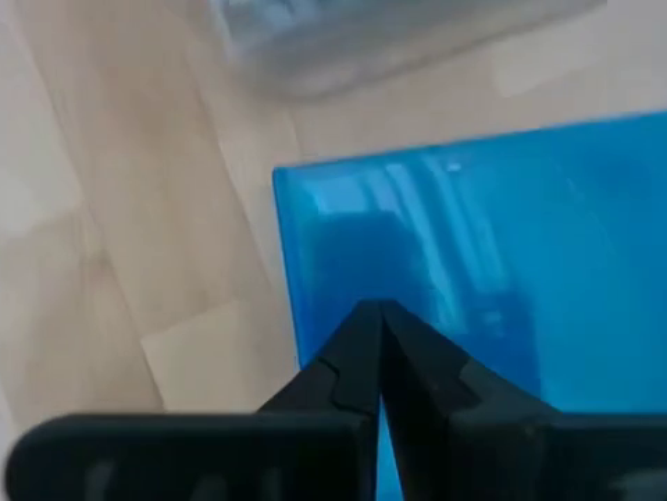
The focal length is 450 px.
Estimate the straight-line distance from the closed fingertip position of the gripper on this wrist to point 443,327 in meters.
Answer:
0.04

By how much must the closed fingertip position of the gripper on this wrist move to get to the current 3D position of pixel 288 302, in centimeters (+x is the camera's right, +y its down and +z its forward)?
(-2.6, -0.1, 3.7)

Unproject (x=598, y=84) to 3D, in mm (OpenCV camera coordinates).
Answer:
(87, -54, 146)

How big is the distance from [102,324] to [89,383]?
0.063ft

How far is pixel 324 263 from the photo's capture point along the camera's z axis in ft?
0.46

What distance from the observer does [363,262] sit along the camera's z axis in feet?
0.46

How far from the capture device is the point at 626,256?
13.8 centimetres

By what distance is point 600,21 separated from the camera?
5.75 inches

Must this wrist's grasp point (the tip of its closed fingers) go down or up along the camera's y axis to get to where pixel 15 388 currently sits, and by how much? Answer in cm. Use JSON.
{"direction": "down", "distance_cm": 2.7}

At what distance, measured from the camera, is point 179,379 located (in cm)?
14.6

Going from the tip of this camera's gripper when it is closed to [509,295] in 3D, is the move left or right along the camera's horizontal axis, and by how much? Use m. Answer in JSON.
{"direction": "right", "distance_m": 0.043}

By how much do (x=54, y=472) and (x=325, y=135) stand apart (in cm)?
12.6

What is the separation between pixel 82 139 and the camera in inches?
5.88

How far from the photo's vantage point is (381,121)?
0.482 feet

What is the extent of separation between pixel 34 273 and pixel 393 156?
0.12 m

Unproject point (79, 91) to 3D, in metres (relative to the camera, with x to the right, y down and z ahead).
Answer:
(-0.084, -0.053, 0.150)

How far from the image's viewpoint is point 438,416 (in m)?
0.06

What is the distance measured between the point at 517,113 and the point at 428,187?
0.131 feet

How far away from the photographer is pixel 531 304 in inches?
5.46

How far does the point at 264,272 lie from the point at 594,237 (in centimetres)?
10.4

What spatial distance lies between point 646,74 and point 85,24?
7.33 inches

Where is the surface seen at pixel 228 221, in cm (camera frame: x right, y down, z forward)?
(-3.4, -0.9, 14.7)
